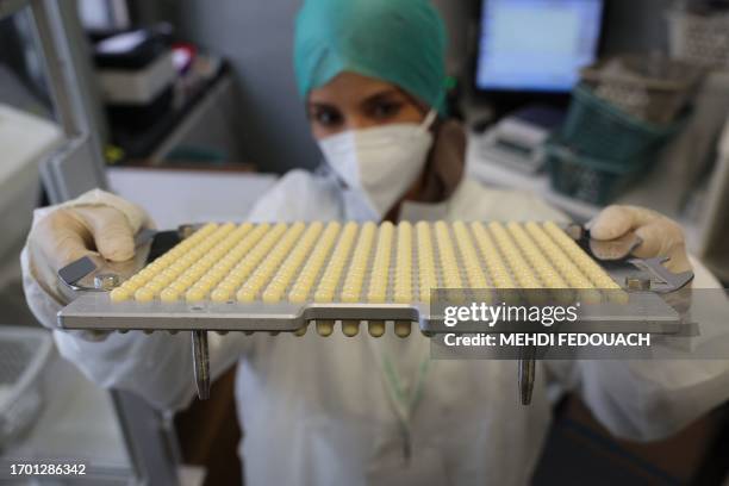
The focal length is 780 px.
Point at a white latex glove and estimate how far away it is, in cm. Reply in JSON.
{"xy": [78, 241], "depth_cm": 72.6}
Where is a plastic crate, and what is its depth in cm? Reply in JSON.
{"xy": [645, 85], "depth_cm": 142.5}
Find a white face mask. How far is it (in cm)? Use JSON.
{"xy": [380, 161], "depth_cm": 94.3}
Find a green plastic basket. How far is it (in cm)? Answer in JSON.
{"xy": [610, 130], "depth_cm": 147.1}
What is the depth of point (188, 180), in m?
1.40
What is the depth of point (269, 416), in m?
0.99
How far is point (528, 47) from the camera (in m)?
1.86
